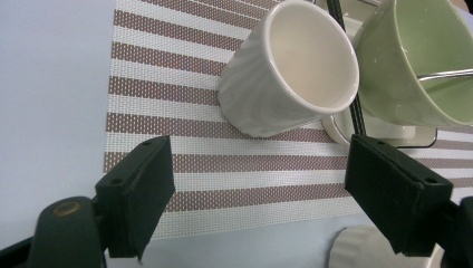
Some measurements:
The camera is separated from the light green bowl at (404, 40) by 23.7 cm.
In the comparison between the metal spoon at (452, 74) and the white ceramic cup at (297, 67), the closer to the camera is the white ceramic cup.
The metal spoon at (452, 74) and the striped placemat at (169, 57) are 24.5 cm apart.
